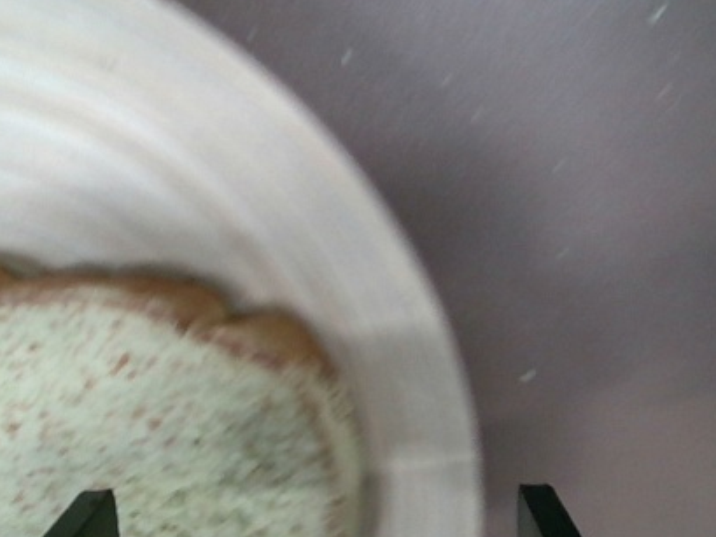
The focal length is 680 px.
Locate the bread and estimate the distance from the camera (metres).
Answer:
[98,443], 0.173 metres

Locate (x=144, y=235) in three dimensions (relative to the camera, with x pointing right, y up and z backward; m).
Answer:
(-0.056, 0.009, -0.177)

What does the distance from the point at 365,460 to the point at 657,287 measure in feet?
0.309

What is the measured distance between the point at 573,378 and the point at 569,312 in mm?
20

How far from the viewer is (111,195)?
0.172 m

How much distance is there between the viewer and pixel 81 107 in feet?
0.525

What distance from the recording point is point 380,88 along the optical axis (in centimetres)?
18.1

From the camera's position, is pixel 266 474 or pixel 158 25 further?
pixel 266 474

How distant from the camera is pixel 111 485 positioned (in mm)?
176

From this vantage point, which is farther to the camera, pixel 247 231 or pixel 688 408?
pixel 688 408

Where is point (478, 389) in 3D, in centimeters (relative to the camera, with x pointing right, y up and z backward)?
(3.6, -3.6, -20.1)

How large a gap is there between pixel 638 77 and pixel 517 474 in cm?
12.0

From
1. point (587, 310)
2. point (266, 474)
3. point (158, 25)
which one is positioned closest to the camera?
point (158, 25)

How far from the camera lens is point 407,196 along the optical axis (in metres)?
0.188

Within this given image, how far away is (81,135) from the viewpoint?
16.4cm

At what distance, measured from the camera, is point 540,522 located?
131mm

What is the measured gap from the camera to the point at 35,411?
0.574 ft

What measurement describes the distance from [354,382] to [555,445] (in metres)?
0.073
